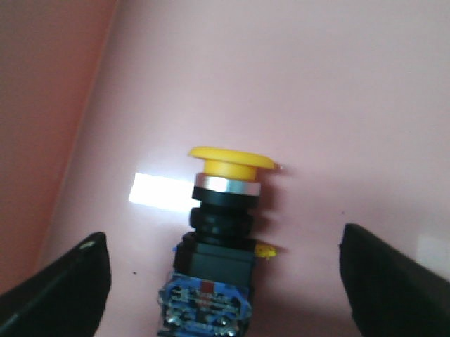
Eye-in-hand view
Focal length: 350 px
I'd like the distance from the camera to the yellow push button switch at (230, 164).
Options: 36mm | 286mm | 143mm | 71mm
143mm
